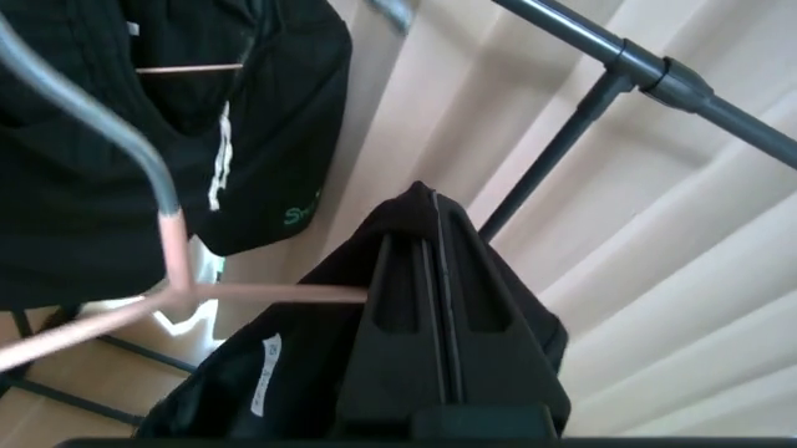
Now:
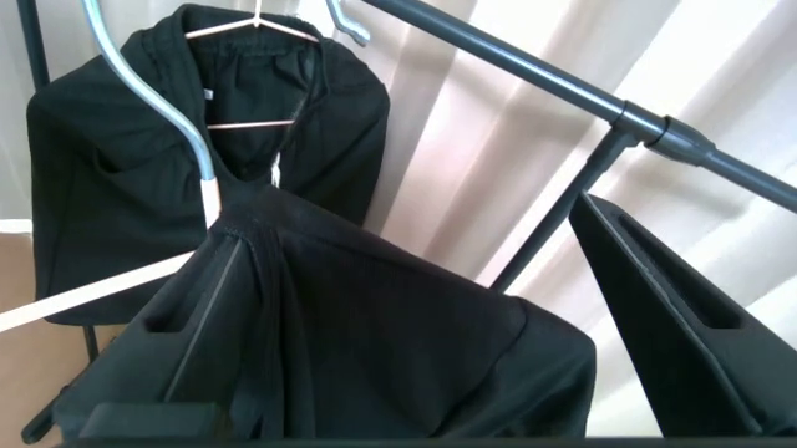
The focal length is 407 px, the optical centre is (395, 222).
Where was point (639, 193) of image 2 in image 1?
[609, 144]
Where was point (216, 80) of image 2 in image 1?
[141, 11]
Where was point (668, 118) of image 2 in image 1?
[667, 60]
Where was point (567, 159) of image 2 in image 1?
[545, 109]
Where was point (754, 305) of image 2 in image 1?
[710, 252]
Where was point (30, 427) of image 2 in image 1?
out of view
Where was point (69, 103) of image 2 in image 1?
out of view
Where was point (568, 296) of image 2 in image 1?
[536, 250]
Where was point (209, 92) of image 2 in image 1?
[134, 26]
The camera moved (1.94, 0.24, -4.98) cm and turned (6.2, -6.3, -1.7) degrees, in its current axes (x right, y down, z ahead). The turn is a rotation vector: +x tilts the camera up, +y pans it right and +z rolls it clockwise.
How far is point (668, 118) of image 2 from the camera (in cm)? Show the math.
In image 1: (667, 60)
Lens distortion: small
Corrected for the turn = (667, 60) rotated by (-6.2, 6.3, 1.7) degrees = (730, 107)
Shift in x = 730 − 668 = 62 px
Pixels from centre = 730 − 395 = 335 px
Depth = (focal length × move right − pixels from centre × move ahead) ÷ shift = (407 × 1.94 − 335 × (-4.98)) ÷ 62 = (789.58 − (-1668.3)) ÷ 62 = 2457.88 ÷ 62 = 39.6 cm
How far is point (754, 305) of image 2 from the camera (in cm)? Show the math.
In image 1: (710, 252)
Lens distortion: small
Corrected for the turn = (710, 252) rotated by (-6.2, 6.3, 1.7) degrees = (793, 313)
Shift in x = 793 − 754 = 39 px
Pixels from centre = 793 − 395 = 398 px
Depth = (focal length × move right − pixels from centre × move ahead) ÷ shift = (407 × 1.94 − 398 × (-4.98)) ÷ 39 = (789.58 − (-1982.04)) ÷ 39 = 2771.62 ÷ 39 = 71.1 cm
